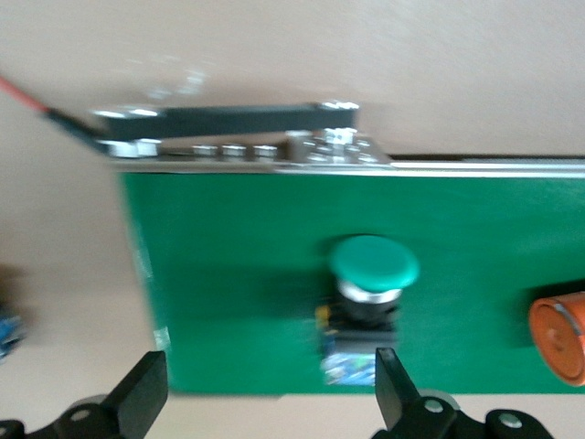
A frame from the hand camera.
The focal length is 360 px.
**how far in front of the tool tip is the belt at (238, 120), along the approach
I need it in metres.**
0.016 meters

**Test item: indicate whether the belt at (238, 120) is located left or right of the gripper.
(1) right (2) left**
2

**Along the gripper frame's vertical axis, how far is the belt at (238, 120) from where the gripper points?
(1) up: 0.111 meters (2) down: 0.111 meters**
1

**What's the forward offset of the green-capped button at (369, 275) from the fingertips along the tool axis, in metres?**
0.007 meters

**The green-capped button at (369, 275), relative to the gripper: left side or right side?
(1) left (2) right**
2

